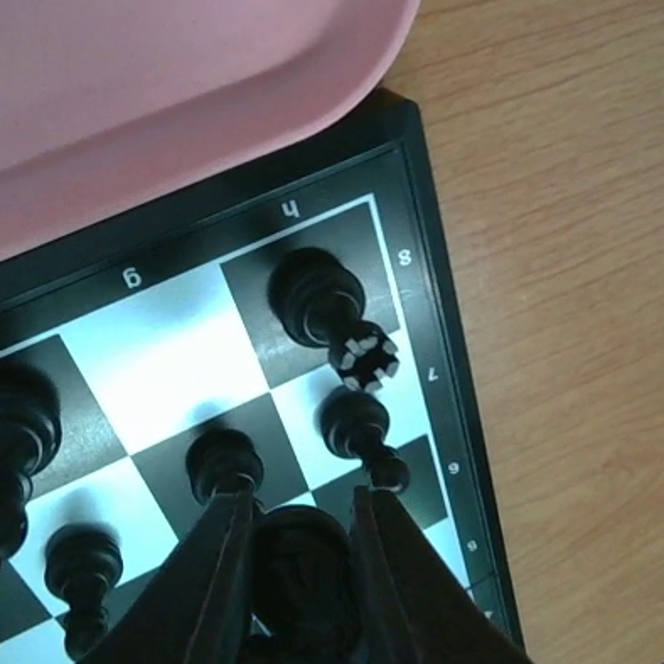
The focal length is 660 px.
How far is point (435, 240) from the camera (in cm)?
13.8
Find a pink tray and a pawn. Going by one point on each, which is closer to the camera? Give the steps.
Pink tray: at (5, 63), depth ≈ 11.1 cm
Pawn: at (354, 420), depth ≈ 14.2 cm
Compare the depths: 11.1 < 14.2
Closer: pink tray
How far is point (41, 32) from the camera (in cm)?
11.1
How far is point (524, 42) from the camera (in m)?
0.143
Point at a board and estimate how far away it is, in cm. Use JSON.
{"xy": [140, 310], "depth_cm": 12.2}
